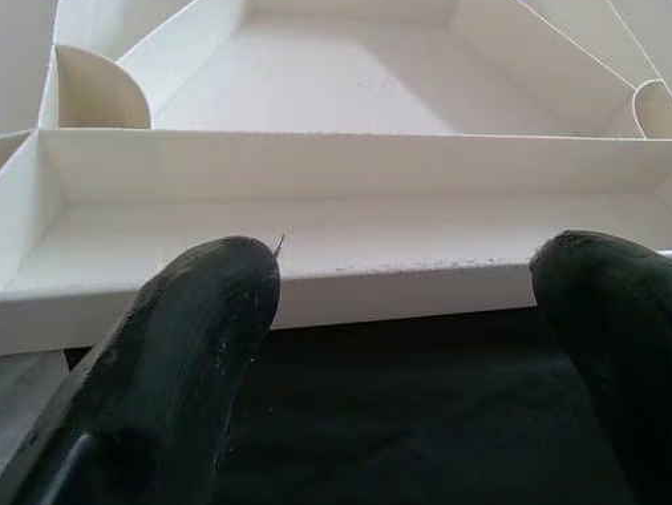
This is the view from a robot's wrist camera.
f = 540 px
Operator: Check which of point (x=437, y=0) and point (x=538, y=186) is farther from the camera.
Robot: Point (x=437, y=0).
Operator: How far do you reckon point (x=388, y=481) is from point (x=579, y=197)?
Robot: Approx. 14.2 cm.
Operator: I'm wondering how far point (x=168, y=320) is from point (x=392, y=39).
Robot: Approx. 23.1 cm.
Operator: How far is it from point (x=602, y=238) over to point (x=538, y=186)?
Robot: Approx. 13.4 cm.
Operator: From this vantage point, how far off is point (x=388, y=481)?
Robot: Approx. 15.1 cm.
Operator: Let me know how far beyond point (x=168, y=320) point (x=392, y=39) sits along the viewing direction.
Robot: Approx. 19.5 cm.
